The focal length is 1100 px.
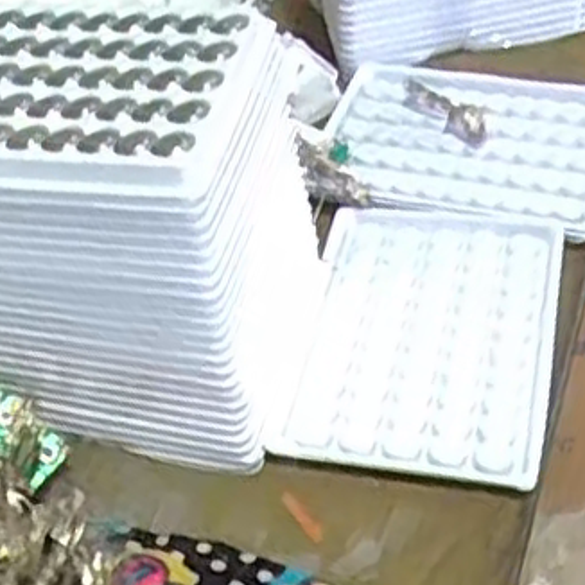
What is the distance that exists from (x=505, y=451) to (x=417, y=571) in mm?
53

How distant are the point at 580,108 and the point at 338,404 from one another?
0.20 m

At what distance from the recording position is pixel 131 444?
398 mm

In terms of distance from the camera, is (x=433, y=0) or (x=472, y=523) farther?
(x=433, y=0)

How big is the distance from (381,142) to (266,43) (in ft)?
0.50

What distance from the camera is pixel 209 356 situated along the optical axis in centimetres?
35.6

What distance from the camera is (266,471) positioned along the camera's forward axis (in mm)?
388

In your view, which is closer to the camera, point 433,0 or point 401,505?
point 401,505

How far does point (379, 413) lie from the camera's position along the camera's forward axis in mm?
395

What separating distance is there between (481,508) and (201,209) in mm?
143

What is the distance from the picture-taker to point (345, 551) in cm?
36.4

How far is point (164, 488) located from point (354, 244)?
0.14 meters

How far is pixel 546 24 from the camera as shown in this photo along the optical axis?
558mm

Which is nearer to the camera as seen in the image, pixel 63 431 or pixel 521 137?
pixel 63 431

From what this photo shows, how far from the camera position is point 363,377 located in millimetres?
405

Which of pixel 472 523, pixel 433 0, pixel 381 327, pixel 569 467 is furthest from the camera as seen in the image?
pixel 569 467

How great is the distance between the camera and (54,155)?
325mm

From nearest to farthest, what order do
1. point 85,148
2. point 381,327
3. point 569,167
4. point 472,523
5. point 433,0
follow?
point 85,148, point 472,523, point 381,327, point 569,167, point 433,0

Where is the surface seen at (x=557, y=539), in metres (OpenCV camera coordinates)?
(0.274, 0.256, 1.141)

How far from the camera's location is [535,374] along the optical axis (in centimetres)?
39.7

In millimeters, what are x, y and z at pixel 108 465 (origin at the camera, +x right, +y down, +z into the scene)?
(-67, 63, 398)

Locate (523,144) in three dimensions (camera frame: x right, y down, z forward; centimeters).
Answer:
(10.3, -6.6, 49.3)

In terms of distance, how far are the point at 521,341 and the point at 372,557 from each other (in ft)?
0.34
